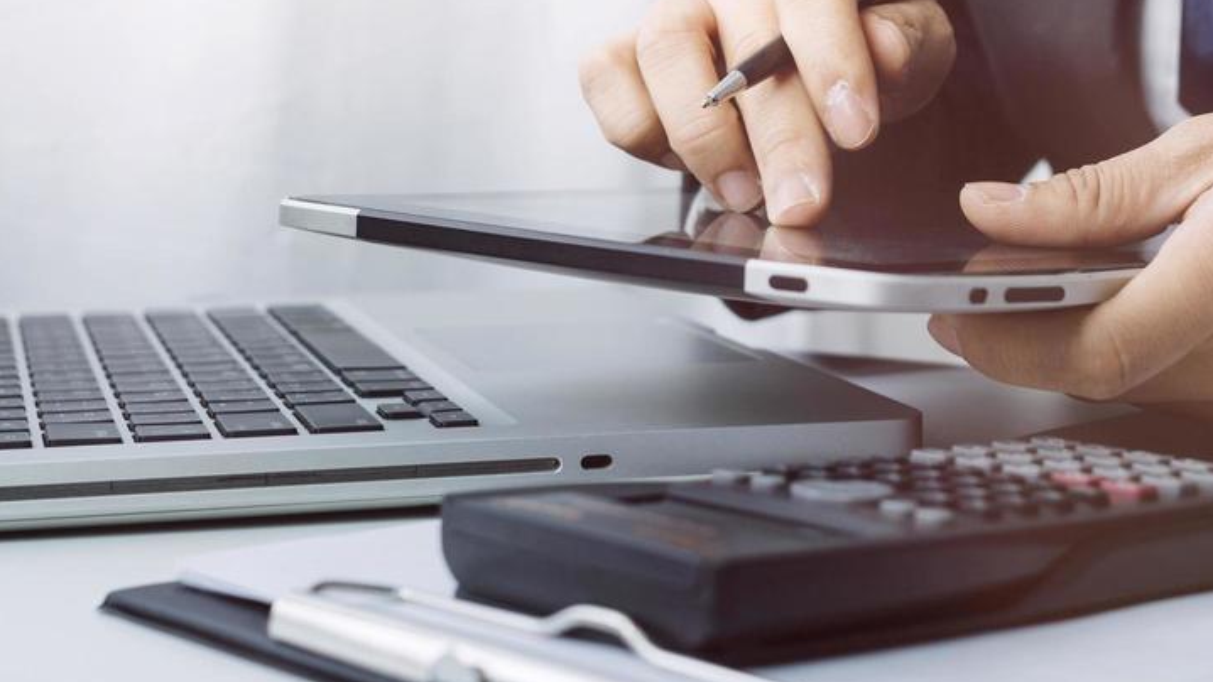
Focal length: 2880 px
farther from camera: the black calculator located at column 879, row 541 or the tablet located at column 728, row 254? the tablet
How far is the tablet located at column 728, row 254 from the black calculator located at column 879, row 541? 150 millimeters
